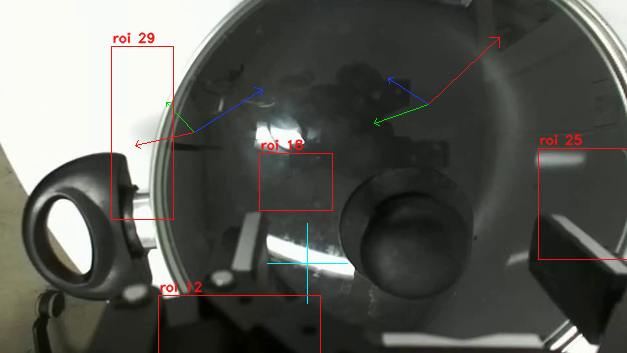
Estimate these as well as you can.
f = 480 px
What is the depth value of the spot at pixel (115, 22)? 0.322 metres
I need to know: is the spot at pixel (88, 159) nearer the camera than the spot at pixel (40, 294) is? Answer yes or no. yes
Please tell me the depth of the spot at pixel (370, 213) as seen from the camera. 0.199 metres
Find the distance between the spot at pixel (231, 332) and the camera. 0.107 metres
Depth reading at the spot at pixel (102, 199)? 0.249 metres
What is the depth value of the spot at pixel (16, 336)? 1.211 metres
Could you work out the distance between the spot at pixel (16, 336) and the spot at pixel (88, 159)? 1.226 metres
